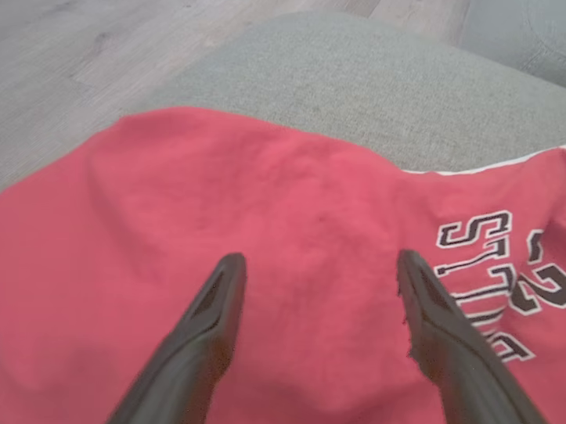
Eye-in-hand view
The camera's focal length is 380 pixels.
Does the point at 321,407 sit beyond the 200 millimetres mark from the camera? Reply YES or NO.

NO

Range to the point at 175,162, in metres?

The distance between the lens and the point at 175,162 is 0.121 metres.

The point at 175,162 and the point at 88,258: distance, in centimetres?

The point at 175,162 and the point at 88,258 sit about 3.9 centimetres from each other.

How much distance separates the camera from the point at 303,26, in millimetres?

In camera coordinates, the point at 303,26 has a depth of 308 millimetres.

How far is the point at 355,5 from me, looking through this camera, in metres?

The z-distance from the camera to the point at 355,5 is 1.166 metres.

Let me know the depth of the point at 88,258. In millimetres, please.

Looking through the camera, the point at 88,258 is about 119 millimetres away.

